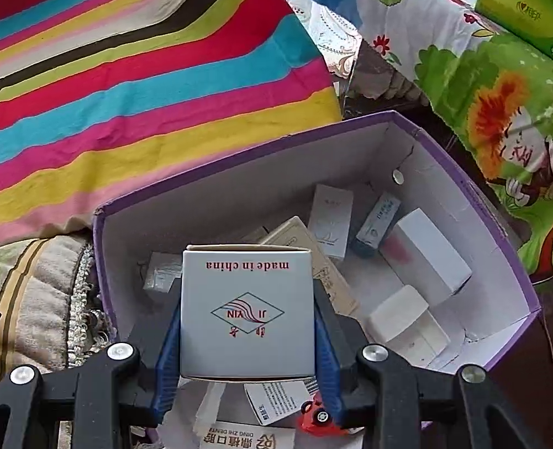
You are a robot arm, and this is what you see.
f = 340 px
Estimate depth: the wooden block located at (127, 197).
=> I can't find the wooden block in this picture.
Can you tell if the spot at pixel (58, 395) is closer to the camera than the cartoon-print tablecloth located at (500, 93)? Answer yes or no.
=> yes
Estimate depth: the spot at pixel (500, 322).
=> ~25.1 cm
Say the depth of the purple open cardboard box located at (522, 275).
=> ~22.2 cm
